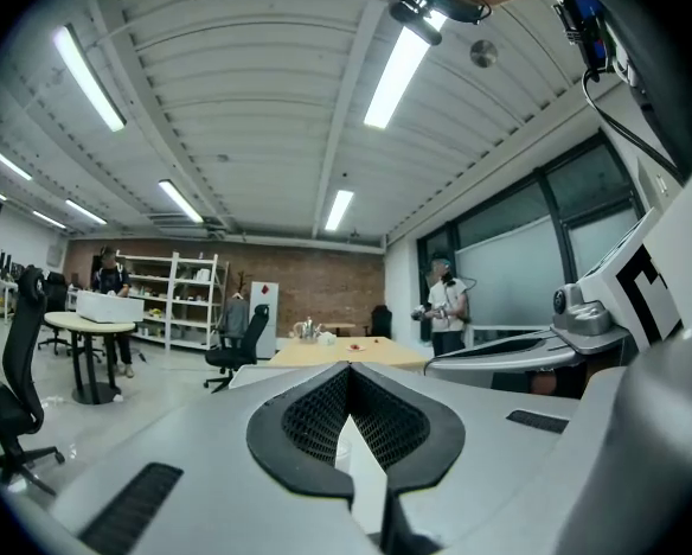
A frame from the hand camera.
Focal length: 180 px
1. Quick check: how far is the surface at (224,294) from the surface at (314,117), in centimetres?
roughly 370.4 centimetres
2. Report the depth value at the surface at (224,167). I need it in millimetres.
roughly 1957 millimetres
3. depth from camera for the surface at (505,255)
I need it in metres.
roughly 1.888 metres
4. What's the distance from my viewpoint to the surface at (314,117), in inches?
roughly 54.8 inches
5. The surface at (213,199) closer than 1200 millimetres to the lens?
no
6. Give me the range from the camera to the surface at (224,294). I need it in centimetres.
roughly 349.1 centimetres
